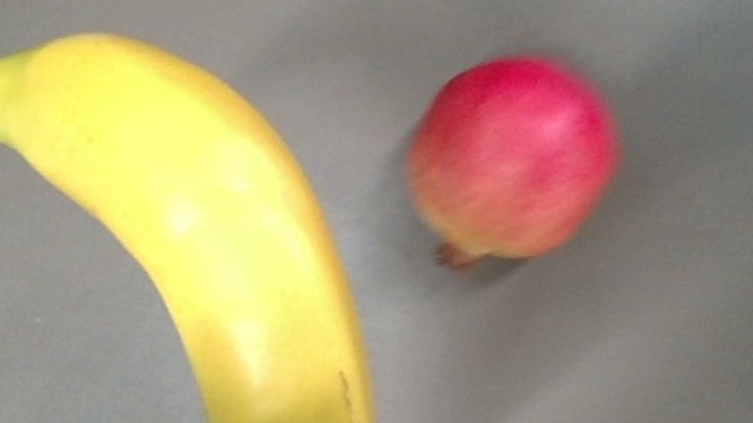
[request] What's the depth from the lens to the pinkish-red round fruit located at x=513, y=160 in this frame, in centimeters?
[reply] 25.8
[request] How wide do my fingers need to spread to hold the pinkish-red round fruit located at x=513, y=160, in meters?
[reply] 0.076
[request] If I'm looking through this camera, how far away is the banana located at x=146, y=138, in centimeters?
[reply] 13.4
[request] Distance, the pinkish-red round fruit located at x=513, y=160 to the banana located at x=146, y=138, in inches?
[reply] 6.1
